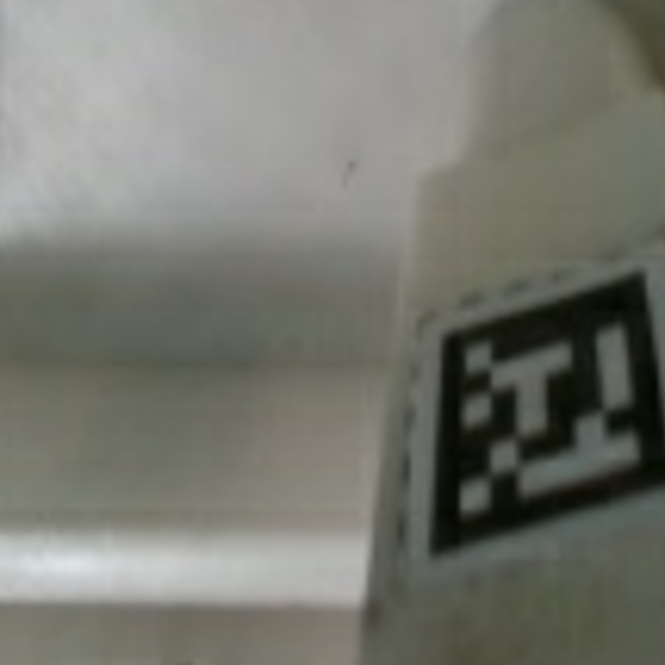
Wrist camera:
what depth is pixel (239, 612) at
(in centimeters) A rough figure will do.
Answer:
I'd say 16 cm.
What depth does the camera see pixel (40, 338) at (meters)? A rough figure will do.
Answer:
About 0.17 m from the camera.
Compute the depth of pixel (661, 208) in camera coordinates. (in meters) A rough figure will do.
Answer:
Looks like 0.10 m.
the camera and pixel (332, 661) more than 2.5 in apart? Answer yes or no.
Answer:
Yes.
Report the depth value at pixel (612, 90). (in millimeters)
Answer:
124 mm, roughly.
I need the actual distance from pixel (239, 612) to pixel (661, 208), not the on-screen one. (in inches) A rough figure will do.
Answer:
Around 3 in, point to point.
